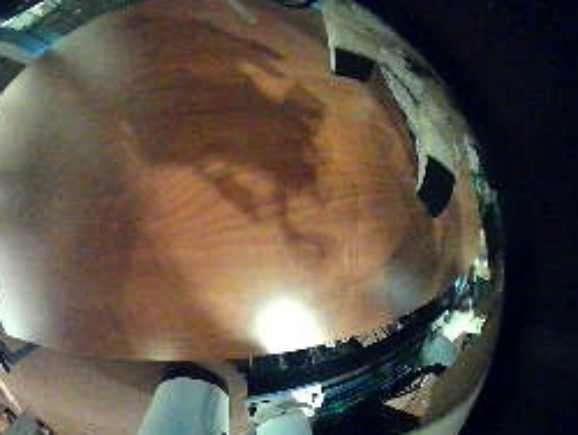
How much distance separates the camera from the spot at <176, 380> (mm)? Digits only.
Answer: 556
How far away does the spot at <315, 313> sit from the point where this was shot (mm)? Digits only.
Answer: 151
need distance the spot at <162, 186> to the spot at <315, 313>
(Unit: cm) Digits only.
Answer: 17.0
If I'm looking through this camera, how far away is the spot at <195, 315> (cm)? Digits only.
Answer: 11.1
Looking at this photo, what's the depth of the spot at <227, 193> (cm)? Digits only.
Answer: 12.8
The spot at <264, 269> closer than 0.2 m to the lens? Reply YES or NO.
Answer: YES
